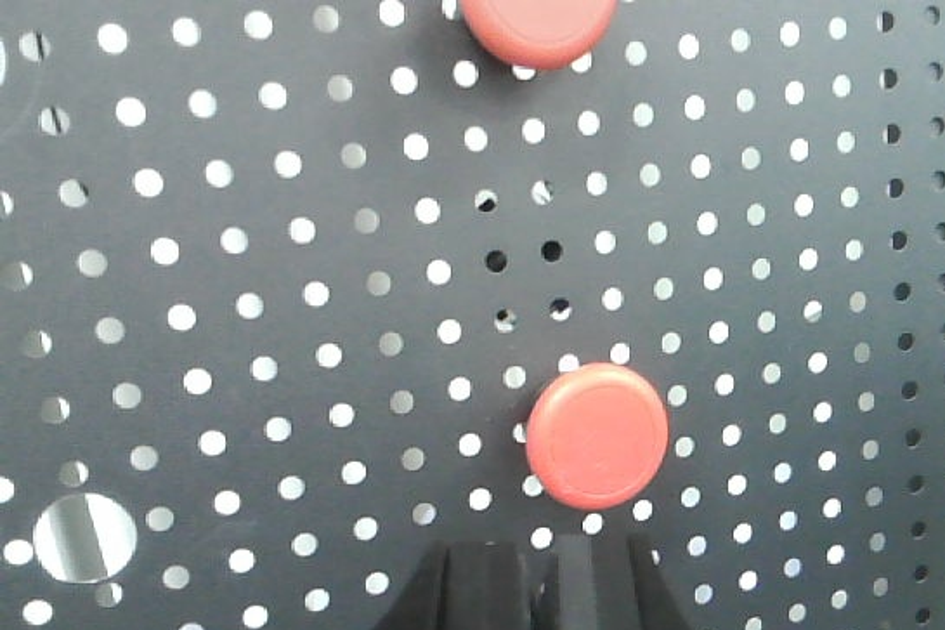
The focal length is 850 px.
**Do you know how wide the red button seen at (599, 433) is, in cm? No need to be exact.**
~4 cm

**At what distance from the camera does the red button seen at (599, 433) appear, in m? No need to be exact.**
~0.23 m

